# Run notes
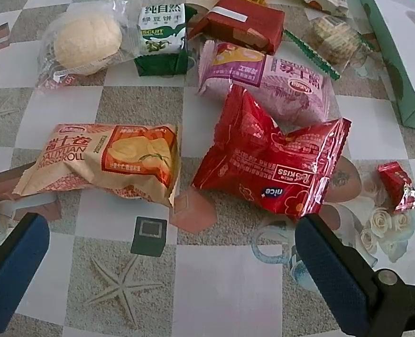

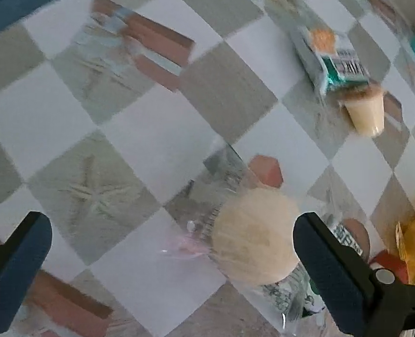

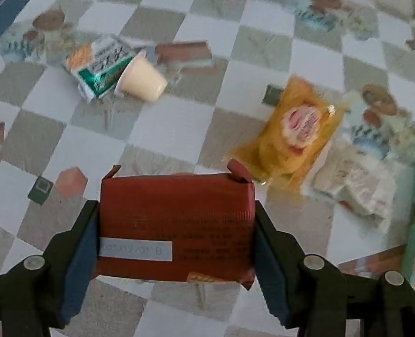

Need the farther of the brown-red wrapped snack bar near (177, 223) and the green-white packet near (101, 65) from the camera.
green-white packet
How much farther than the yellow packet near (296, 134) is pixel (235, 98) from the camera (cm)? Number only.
5.5
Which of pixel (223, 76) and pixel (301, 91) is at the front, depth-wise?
pixel (301, 91)
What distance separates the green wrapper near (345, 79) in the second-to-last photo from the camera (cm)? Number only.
21.7
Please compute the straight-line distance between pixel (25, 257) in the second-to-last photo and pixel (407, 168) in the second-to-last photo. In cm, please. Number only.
32.5
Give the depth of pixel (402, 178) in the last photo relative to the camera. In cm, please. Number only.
25.6
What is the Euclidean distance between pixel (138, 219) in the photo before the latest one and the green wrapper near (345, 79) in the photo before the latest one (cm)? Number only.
19.4
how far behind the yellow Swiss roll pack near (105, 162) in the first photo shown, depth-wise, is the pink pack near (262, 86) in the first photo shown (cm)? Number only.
3.7
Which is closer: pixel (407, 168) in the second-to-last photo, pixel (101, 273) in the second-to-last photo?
pixel (101, 273) in the second-to-last photo
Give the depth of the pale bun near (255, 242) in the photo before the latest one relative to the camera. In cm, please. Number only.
15.1
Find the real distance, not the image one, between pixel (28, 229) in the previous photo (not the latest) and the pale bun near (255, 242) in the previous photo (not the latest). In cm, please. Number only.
11.0
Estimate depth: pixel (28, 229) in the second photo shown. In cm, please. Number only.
8.5
